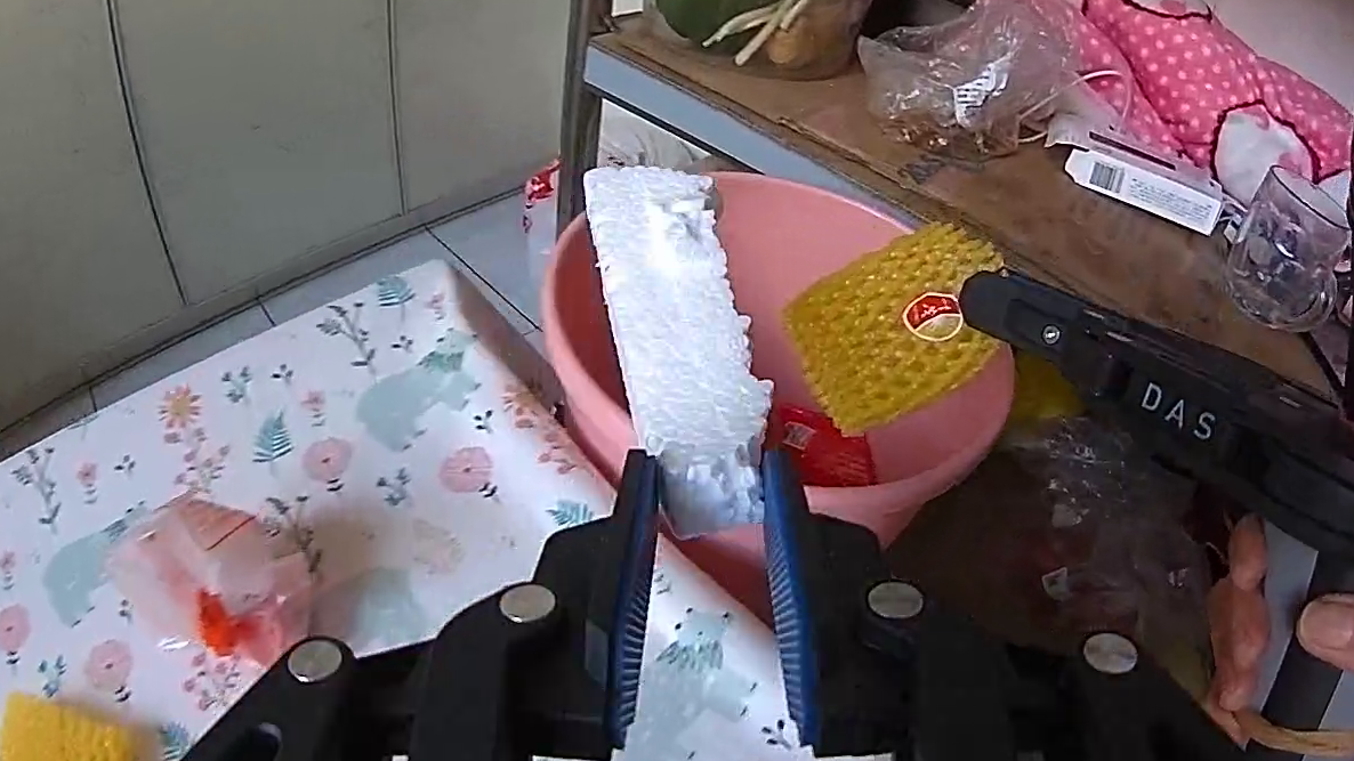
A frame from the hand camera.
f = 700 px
front-most of the white styrofoam slab at (677, 318), the floral tablecloth at (445, 432) = The white styrofoam slab.
the white styrofoam slab at (677, 318) width across = 2.7 centimeters.
